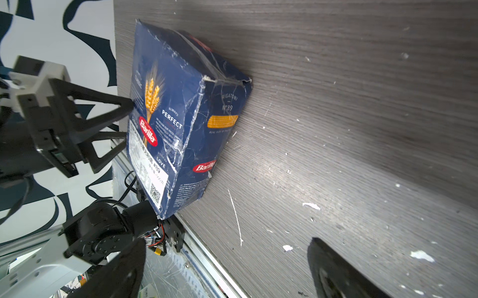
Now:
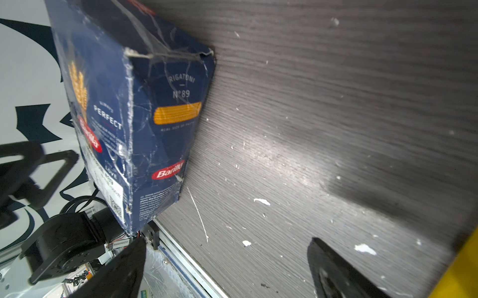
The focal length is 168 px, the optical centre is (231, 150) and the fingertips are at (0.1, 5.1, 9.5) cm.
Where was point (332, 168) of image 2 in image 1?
[392, 177]
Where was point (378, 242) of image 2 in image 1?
[437, 248]
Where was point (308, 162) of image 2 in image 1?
[367, 170]
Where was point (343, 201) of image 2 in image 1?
[400, 208]
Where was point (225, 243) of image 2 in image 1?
[262, 248]
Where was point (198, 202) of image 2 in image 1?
[237, 204]
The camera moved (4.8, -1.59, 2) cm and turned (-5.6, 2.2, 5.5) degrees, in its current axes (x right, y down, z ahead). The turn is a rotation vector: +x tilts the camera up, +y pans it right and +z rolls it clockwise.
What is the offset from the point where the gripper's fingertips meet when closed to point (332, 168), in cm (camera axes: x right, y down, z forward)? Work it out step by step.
Match in image 1: (392, 177)
Lens distortion: small
Corrected for the turn = (392, 177) rotated by (5.6, -2.2, -5.5) degrees = (380, 145)
Parallax in x = 380 − 332 = 48 px
Pixels from centre = 380 − 231 = 149 px
Depth = (focal length × move right − pixels from centre × move ahead) / parallax = (168 × 4.8 − 149 × 2) / 48 = (806.4 − 298) / 48 = 508.4 / 48 = 10.6 cm
Right of the camera = (x − centre x) × depth / focal length = (332 − 231) × 10.6 / 168 = 6.4 cm
Down from the camera = (y − centre y) × depth / focal length = (168 − 150) × 10.6 / 168 = 1.1 cm
Offset = (right, down, depth) − fingertips = (6.4, 1.1, 10.6) − (0.1, 5.1, 9.5) = (6.3, -4.0, 1.1) cm
Between the fingers? no
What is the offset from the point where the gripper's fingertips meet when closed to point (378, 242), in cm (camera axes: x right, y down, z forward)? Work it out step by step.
Match in image 1: (437, 248)
Lens distortion: small
Corrected for the turn = (437, 248) rotated by (5.6, -2.2, -5.5) degrees = (420, 206)
Parallax in x = 420 − 378 = 42 px
Pixels from centre = 420 − 231 = 189 px
Depth = (focal length × move right − pixels from centre × move ahead) / parallax = (168 × 4.8 − 189 × 2) / 42 = (806.4 − 378) / 42 = 428.4 / 42 = 10.2 cm
Right of the camera ≈ 9.0 cm
Down from the camera ≈ 5.2 cm
Offset = (right, down, depth) − fingertips = (9.0, 5.2, 10.2) − (0.1, 5.1, 9.5) = (8.9, 0.1, 0.7) cm
Between the fingers? no
